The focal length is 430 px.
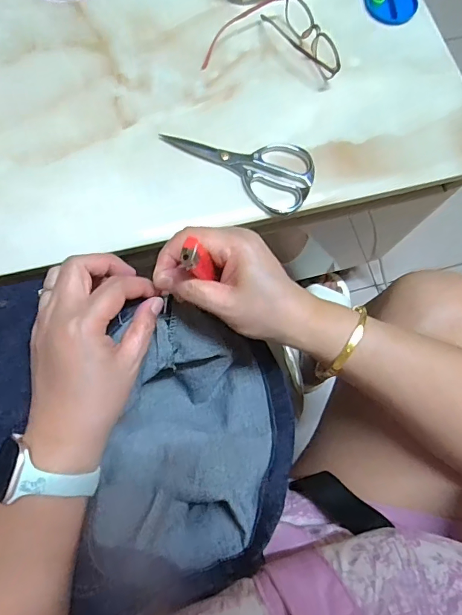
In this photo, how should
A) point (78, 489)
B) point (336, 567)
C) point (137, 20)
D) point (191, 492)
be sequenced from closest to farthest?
point (336, 567)
point (78, 489)
point (191, 492)
point (137, 20)

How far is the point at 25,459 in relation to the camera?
11.12 inches

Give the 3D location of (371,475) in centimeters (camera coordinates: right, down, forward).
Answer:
(13.3, 15.9, 42.5)

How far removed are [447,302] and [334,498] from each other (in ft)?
0.675

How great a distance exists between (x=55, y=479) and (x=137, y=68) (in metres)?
0.482

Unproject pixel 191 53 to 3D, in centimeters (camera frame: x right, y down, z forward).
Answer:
(-5.1, -32.5, 54.3)

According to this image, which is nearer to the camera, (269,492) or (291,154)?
(269,492)

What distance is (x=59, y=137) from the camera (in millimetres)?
490

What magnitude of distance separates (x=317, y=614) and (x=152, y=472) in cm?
15.1

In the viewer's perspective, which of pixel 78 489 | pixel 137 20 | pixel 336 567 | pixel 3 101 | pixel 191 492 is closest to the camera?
pixel 336 567

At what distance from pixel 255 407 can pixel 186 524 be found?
11.1 centimetres

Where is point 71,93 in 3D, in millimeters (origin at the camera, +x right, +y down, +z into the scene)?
(-192, -257, 507)

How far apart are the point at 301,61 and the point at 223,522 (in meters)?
0.539

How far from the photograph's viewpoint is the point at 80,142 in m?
0.492

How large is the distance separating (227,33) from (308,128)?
0.553 ft

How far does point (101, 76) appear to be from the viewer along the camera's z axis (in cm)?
52.2

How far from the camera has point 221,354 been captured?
1.277 feet

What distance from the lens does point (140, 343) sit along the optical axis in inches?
12.74

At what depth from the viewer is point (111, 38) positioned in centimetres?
54.0

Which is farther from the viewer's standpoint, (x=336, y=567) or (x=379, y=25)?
(x=379, y=25)

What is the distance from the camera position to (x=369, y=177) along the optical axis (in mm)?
545

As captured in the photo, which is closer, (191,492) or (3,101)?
(191,492)

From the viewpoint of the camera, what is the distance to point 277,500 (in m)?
0.336
